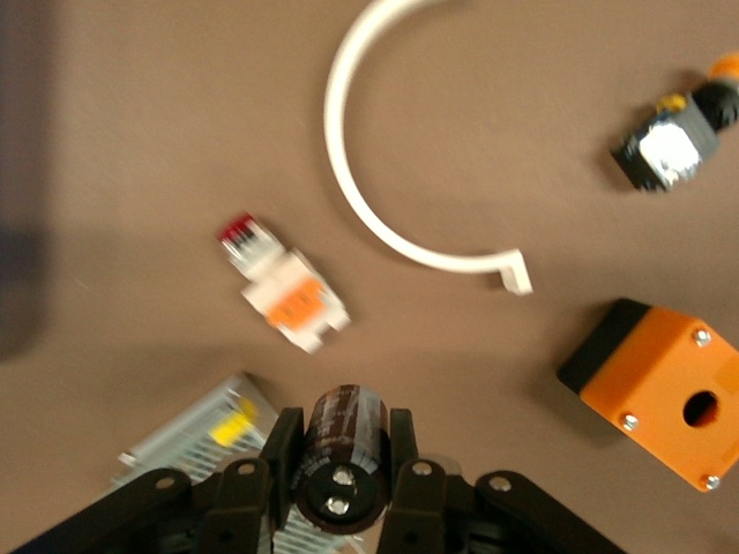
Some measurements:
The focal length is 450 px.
**Question:** Camera-to-surface at x=243, y=152 range, in cm? Digits only.
**Answer:** 25.8

**Question:** Find how much deeper the surface at x=166, y=72 is than the capacitor at x=342, y=456 in this image. (Unit: cm) Digits only.
**Answer:** 11.9

**Question:** Compute the depth of the surface at x=428, y=416 in camera coordinates. (Unit: cm) Digits only.
**Answer:** 29.4

**Question:** Estimate the camera's range to the surface at x=605, y=195. (Unit: cm) Digits only.
**Answer:** 27.9

**Question:** Depth to the surface at x=359, y=399, please. (Unit: cm) Digits only.
**Answer:** 15.9

**Question:** Estimate the true distance between the surface at x=359, y=399 and the capacitor at x=342, y=456. (Unit: cm) Digits only.
**Answer:** 3.2

